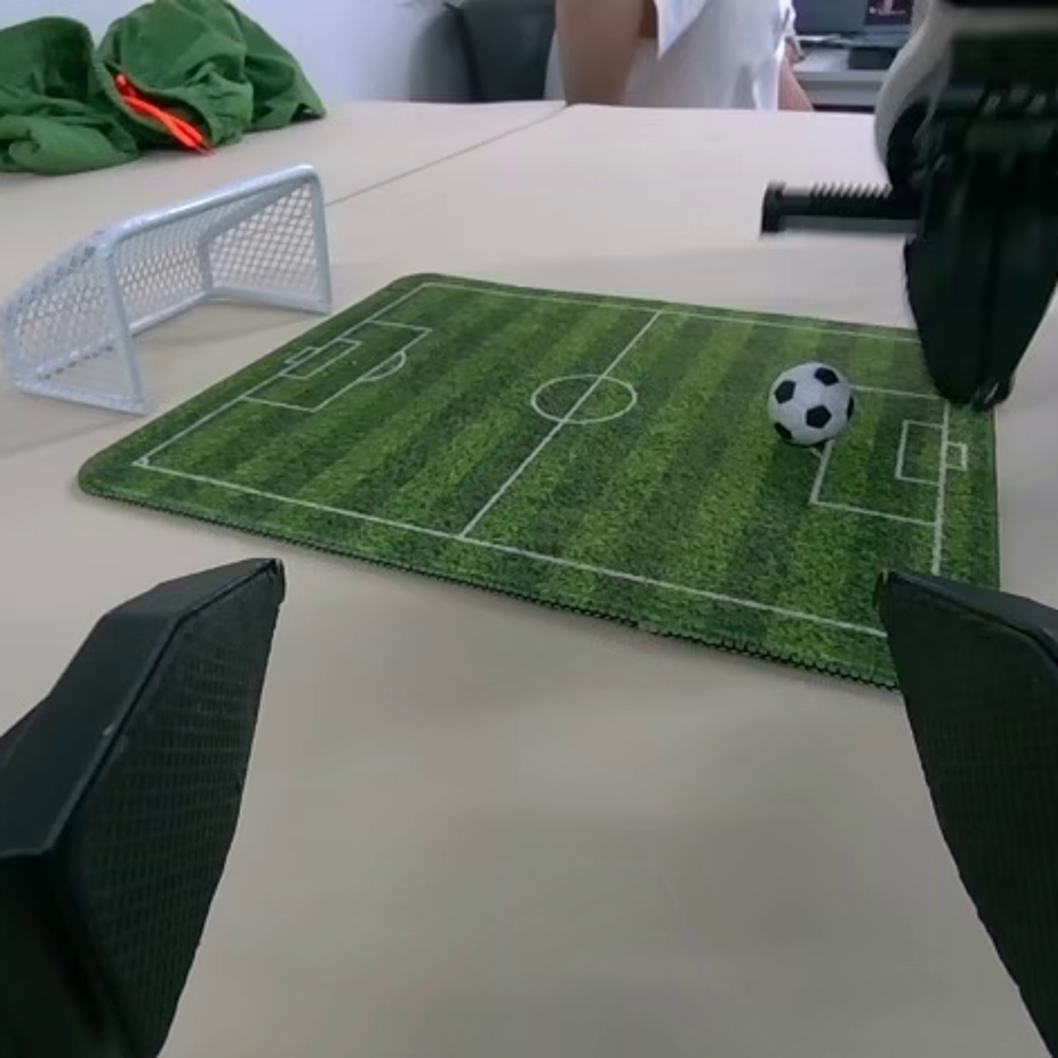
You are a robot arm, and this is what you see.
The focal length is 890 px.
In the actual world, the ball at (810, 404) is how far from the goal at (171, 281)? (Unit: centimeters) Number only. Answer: 27.6
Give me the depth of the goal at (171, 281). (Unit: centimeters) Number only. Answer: 37.8
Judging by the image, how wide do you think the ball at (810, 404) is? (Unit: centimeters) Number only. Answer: 2.4
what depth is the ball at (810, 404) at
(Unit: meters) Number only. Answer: 0.242
